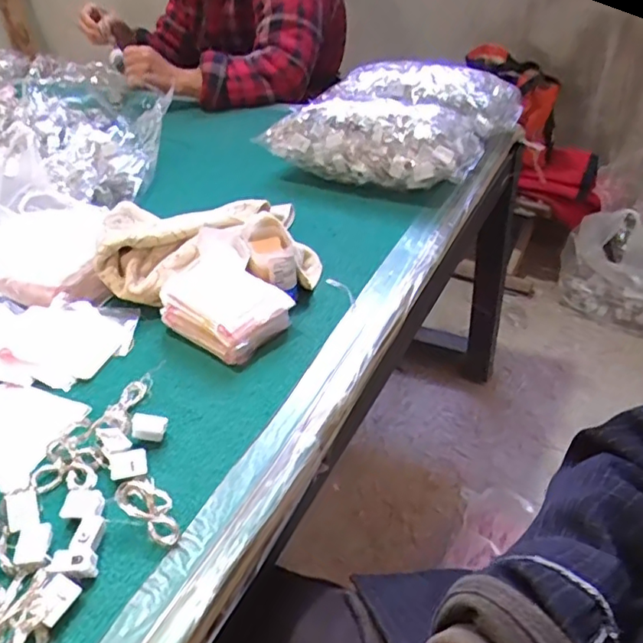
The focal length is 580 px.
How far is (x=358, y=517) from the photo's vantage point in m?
1.03

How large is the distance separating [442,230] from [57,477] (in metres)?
0.51

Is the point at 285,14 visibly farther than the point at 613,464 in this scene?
Yes

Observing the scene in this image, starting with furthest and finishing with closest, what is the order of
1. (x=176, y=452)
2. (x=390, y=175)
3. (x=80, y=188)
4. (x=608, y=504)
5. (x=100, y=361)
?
(x=80, y=188) → (x=390, y=175) → (x=100, y=361) → (x=176, y=452) → (x=608, y=504)

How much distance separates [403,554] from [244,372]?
0.65 meters

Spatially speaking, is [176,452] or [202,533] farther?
[176,452]

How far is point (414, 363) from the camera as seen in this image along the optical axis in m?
1.34

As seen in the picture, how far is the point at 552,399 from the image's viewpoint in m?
1.31

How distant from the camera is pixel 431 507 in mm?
1087

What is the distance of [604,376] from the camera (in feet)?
4.33

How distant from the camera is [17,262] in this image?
25.31 inches

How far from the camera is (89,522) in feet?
1.36

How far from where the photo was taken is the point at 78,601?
0.38m

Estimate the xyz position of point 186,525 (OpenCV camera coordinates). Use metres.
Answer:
(-0.099, 0.149, 0.425)

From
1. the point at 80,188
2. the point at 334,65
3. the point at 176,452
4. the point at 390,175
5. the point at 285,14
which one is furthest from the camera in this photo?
the point at 334,65

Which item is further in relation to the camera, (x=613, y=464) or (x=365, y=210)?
(x=365, y=210)

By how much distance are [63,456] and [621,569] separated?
15.86 inches

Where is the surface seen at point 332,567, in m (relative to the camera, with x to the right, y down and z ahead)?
(0.019, 0.422, 0.998)

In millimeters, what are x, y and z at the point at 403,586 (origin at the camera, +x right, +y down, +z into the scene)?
(69, 224, 491)

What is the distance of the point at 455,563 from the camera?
0.88 metres

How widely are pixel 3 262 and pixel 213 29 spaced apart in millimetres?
921

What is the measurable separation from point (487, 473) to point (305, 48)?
930mm

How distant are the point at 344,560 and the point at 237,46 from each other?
43.62 inches
